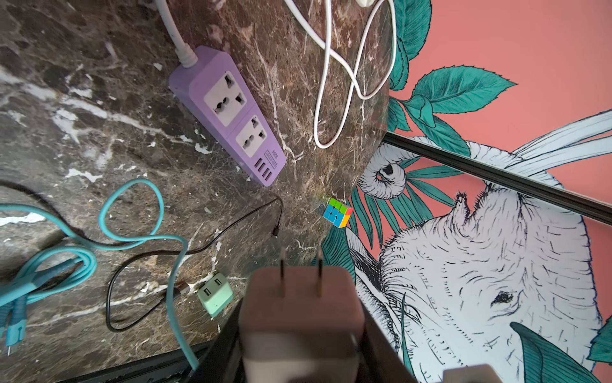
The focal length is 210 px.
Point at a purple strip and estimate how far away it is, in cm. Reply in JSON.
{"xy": [228, 116], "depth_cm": 20.2}
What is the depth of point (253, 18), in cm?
21.6
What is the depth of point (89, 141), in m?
0.15
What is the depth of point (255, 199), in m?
0.34
